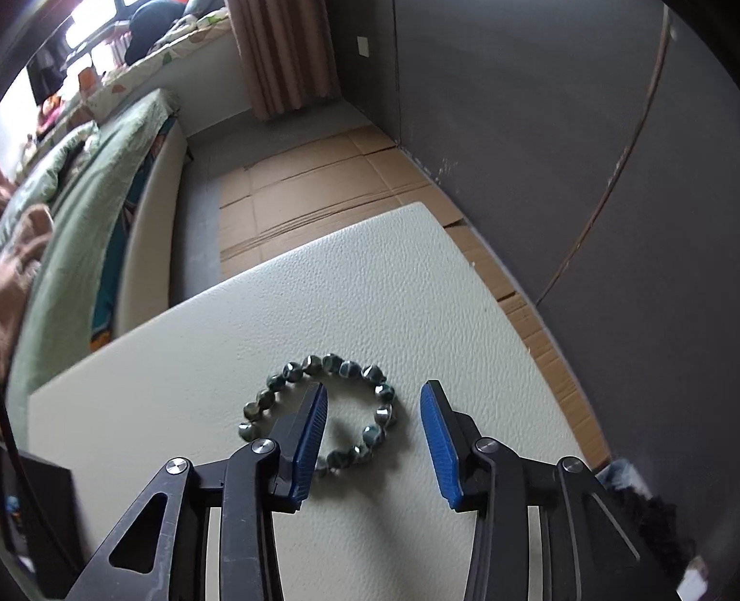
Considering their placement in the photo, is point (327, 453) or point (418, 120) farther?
point (418, 120)

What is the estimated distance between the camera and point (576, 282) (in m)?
0.460

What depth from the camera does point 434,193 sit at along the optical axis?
838 mm

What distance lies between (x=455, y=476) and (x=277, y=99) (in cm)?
151.1

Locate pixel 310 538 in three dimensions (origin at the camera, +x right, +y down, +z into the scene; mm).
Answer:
(-26, 103, 97)

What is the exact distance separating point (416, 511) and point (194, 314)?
0.163 metres

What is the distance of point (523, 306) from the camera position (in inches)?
24.53

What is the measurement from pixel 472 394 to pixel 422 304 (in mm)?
51

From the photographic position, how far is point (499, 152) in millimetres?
529

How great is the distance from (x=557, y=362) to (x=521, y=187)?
1.250 ft

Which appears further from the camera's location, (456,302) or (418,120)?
(418,120)

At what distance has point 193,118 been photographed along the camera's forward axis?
3.606ft

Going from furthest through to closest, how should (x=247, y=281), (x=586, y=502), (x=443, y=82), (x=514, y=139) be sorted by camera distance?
(x=443, y=82), (x=514, y=139), (x=247, y=281), (x=586, y=502)

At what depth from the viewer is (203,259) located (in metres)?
0.807

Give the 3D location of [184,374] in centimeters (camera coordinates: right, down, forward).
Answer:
(-10.6, 4.1, 14.2)

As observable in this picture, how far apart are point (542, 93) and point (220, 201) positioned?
1030 millimetres

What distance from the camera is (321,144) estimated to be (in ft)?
3.461

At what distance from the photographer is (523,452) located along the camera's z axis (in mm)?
104

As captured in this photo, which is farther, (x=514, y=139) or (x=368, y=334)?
(x=514, y=139)

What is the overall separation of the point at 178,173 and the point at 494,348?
1245 mm

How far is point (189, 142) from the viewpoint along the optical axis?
118.0cm

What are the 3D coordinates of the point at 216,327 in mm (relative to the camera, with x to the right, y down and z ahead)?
(-89, 15, 155)

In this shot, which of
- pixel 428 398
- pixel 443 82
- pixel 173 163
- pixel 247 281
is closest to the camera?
pixel 428 398
